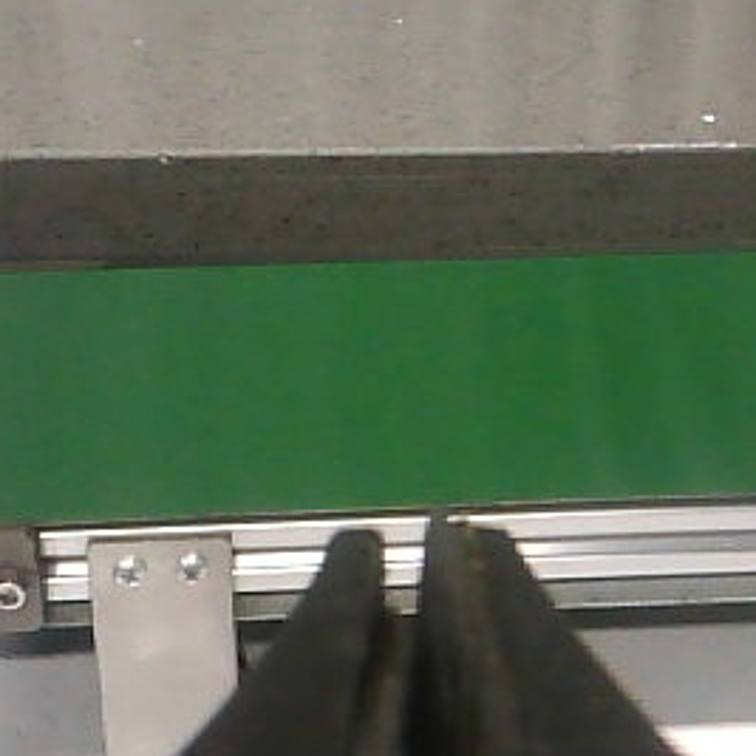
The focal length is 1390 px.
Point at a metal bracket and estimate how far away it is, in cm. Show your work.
Location: (162, 593)
Endpoints: (96, 654), (235, 646)
Apparent size = √((235 - 96)² + (654 - 646)²) = 139 px
True size ≈ 3.3 cm
Depth = focal length × true size / apparent size = 1390 × 3.3 / 139 = 33.0 cm
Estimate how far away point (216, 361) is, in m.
0.403
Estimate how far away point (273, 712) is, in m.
0.087
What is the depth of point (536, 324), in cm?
42.5
